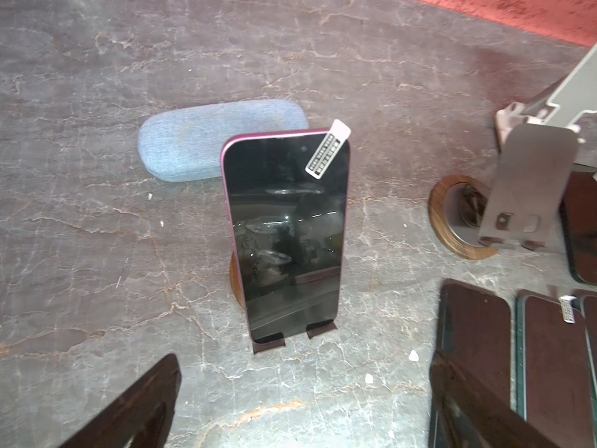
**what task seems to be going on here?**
It looks like phones are being placed on or taken off stands.

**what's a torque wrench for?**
It tightens a bolt or nut to a set torque.

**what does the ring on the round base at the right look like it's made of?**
It looks like wood.

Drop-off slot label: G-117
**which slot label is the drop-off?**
The drop-off slot is G-117.

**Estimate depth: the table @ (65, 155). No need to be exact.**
0.25 metres.

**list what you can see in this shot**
A phone propped on a stand, a blue case, another stand with a round wooden base, several dark phones lying flat, and two dark gripper fingers.

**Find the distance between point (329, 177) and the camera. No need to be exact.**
0.14 metres.

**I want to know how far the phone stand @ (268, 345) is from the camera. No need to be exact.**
0.20 metres.

